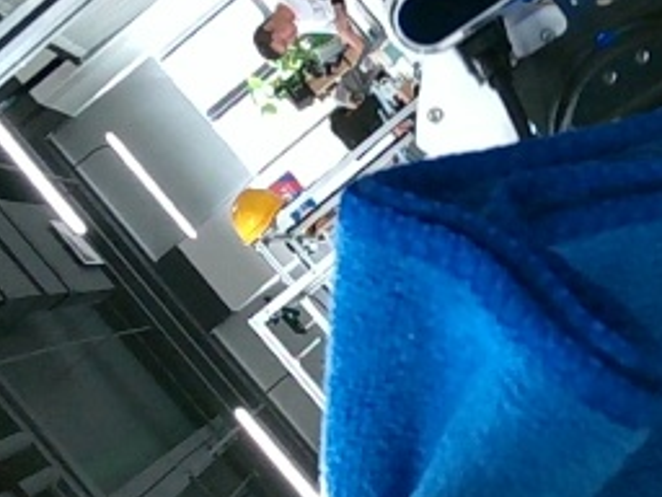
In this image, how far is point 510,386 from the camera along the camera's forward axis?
0.133m

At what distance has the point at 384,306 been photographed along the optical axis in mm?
144

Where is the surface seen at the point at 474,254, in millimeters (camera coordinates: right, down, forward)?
(20, 1, 137)

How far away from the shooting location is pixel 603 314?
0.443 feet

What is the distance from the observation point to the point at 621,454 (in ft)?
0.432

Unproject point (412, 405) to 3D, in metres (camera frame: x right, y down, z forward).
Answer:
(0.012, 0.022, 0.143)

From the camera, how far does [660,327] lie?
0.145 metres

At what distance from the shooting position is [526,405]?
0.132 m

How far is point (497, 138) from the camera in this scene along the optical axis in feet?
0.917

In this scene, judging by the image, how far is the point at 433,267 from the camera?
140 millimetres

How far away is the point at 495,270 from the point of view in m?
0.136

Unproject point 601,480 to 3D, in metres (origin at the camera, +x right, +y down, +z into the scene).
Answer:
(0.037, 0.032, 0.133)
